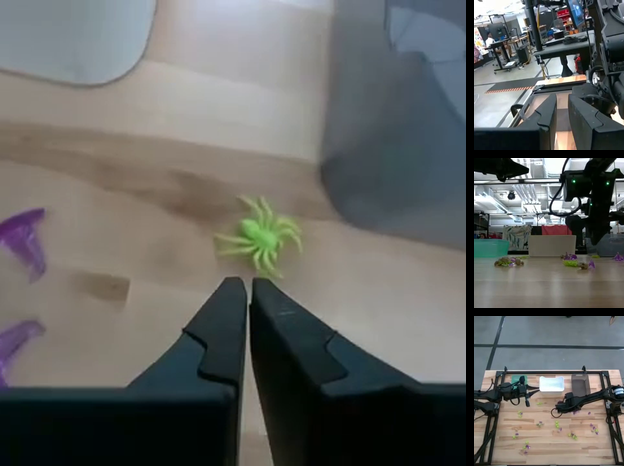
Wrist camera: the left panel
The actual distance between pixel x=429, y=165 and the lime-green spider near x=259, y=240 is close to seven centimetres.
Of pixel x=202, y=330 and the lime-green spider near x=259, y=240, the one nearer the lens is pixel x=202, y=330.
Pixel x=99, y=239 sits fifteen centimetres from the camera.
The distance from the camera to pixel x=429, y=165 is eleven centimetres.
In this image, the depth of pixel x=228, y=322 is roughly eight centimetres.
From where the picture was taken, pixel x=188, y=156 is about sixteen centimetres away.
Pixel x=126, y=422 appears at a camera distance of three centimetres.
